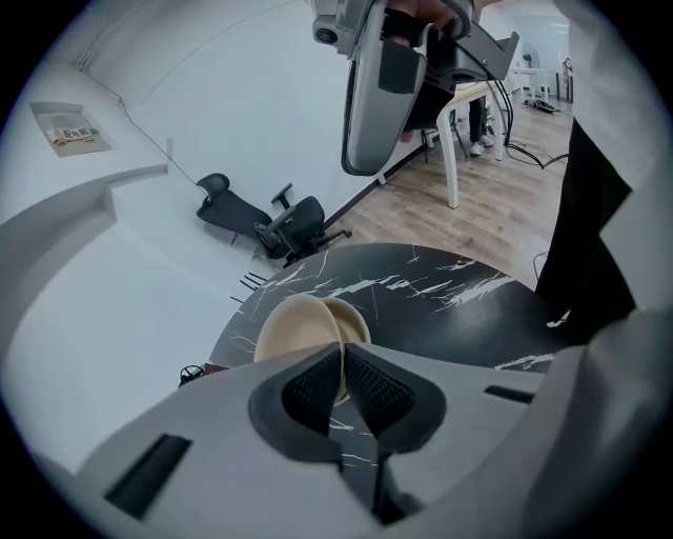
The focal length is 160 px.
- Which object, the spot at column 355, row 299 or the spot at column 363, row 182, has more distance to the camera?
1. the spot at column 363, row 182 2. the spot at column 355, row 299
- 1
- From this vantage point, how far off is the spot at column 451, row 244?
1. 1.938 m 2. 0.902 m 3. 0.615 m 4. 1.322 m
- 2
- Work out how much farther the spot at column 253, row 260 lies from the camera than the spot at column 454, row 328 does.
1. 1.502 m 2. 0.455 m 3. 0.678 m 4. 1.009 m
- 4
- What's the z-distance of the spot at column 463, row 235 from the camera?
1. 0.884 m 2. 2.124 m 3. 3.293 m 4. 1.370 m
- 1
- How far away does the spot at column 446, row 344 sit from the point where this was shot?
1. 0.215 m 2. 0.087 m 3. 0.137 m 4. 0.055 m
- 3
